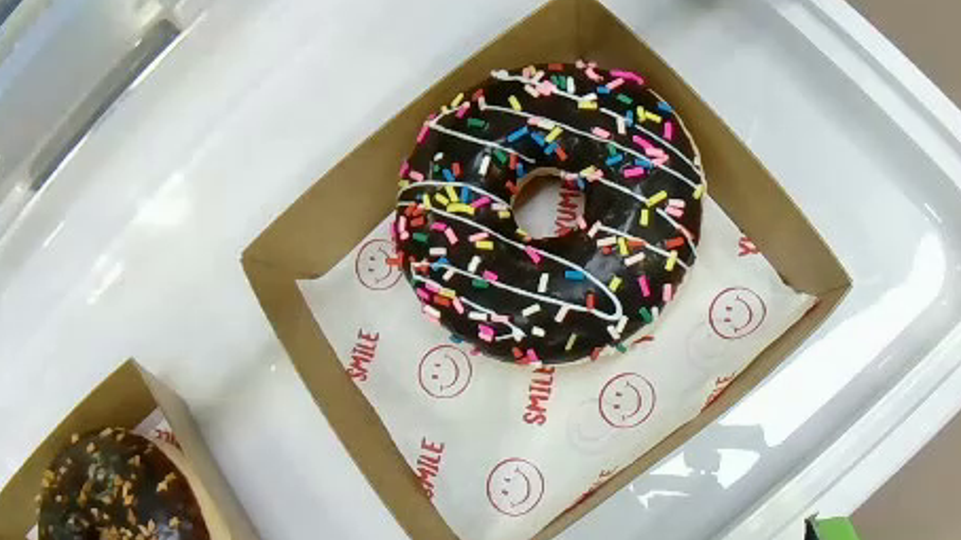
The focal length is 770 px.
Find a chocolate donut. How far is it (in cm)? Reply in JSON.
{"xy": [557, 299], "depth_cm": 20.8}
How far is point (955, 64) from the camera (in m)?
0.242
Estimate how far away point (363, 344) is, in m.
0.241
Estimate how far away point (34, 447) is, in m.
0.271
